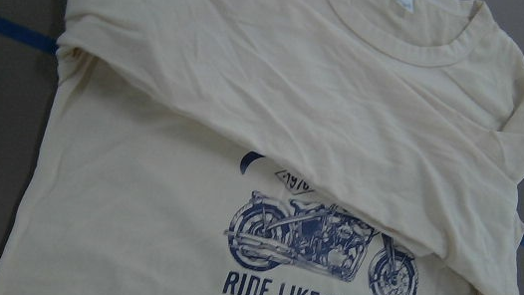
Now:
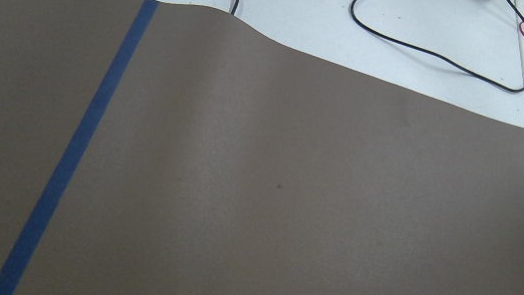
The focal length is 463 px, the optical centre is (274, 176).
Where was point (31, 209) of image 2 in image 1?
out of view
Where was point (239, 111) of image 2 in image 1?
out of view
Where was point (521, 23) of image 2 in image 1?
out of view
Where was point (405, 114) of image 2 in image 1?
out of view
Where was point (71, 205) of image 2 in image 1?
out of view
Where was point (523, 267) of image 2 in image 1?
out of view
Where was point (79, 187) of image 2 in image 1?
out of view
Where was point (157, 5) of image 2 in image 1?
out of view
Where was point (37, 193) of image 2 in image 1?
out of view
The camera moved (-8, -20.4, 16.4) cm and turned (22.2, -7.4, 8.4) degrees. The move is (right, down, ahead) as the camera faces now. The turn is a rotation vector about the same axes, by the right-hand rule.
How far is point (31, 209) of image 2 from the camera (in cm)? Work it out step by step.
Match in image 1: out of view, so can't triangulate
Depth: about 24.1 cm
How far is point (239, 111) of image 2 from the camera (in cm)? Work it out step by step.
Match in image 1: out of view, so can't triangulate
Depth: about 30.6 cm
